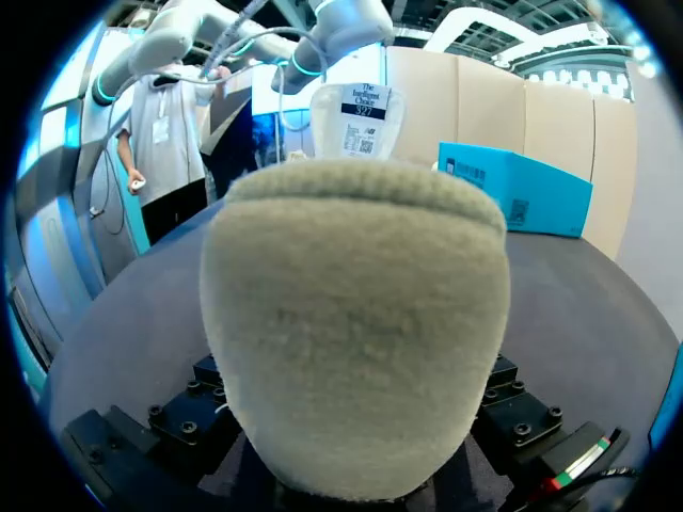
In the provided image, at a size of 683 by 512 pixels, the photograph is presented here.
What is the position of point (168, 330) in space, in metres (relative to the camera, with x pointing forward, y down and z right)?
(0.142, 0.061, -0.169)

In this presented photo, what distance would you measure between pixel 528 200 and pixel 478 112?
1887 mm

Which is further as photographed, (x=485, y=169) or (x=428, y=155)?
(x=428, y=155)

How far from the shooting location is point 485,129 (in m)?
1.55

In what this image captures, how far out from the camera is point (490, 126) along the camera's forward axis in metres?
1.53

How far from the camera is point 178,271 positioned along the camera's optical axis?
224 millimetres

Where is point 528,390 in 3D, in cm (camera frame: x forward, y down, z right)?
(9.9, 8.7, 11.6)

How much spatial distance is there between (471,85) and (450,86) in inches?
8.21

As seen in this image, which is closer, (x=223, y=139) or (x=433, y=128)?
(x=223, y=139)

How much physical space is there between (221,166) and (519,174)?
198.8 cm

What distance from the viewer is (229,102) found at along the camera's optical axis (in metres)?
1.45

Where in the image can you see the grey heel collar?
[351, 319]

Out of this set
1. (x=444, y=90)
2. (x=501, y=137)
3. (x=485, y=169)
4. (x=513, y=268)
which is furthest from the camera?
(x=501, y=137)

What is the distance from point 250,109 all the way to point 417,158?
156.9 centimetres

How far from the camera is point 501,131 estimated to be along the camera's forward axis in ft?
5.04

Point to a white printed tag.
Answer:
[360, 117]

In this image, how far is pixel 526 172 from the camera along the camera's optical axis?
10.98 inches

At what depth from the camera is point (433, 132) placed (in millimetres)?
1653

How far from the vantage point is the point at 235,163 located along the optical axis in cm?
163.4
